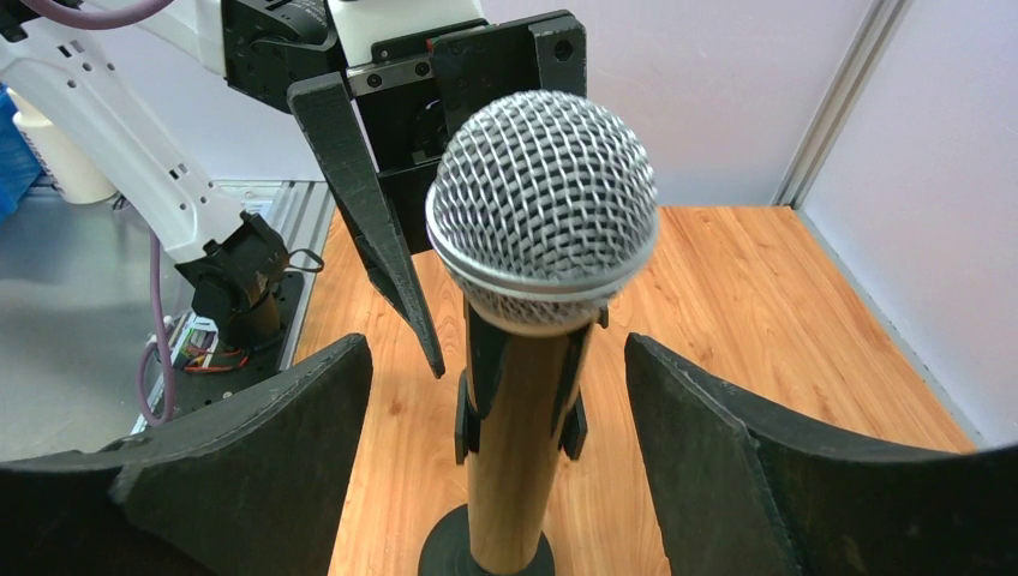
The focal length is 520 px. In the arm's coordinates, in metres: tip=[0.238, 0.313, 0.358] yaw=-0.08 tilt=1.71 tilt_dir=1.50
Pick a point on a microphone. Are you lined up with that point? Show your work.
Microphone: pixel (542, 195)
Going straight down, the gripper lands at: (483, 347)
Offset right in the image: about 0.009 m
Offset up in the image: about -0.011 m, after correcting for the viewing angle (in raw pixels, the point is above the landing spot)
Image right, in the arm's axes = (cos(yaw), sin(yaw)) = (cos(-0.08), sin(-0.08)) = (0.997, -0.080)
Image up, in the arm's axes = (-sin(yaw), cos(yaw)) = (0.080, 0.997)
Move = offset right * image right + offset up * image up = 0.009 * (0.997, -0.080) + (-0.011) * (0.080, 0.997) = (0.008, -0.012) m
Target = tip + move = (0.238, 0.313) + (0.008, -0.012) = (0.246, 0.301) m
Length of the move = sqrt(0.008^2 + (-0.012)^2) = 0.014 m
Lined up (within 0.02 m)? 0.014 < 0.02, so yes
